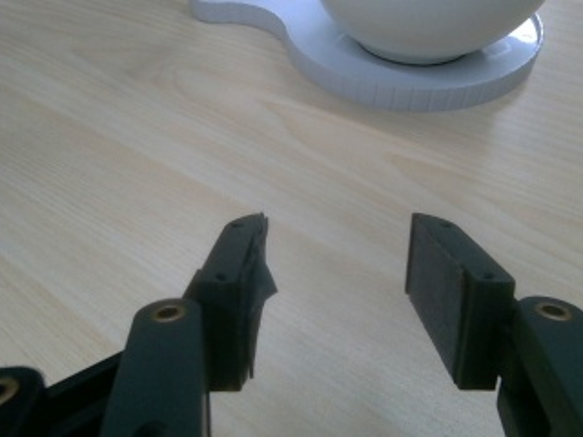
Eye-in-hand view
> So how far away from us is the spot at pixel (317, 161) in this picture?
20.5 cm
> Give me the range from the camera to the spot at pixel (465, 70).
22.2 cm
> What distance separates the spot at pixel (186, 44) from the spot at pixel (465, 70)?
18.9 cm
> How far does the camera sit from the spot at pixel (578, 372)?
5.3 cm
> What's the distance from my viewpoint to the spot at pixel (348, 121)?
22.2 cm
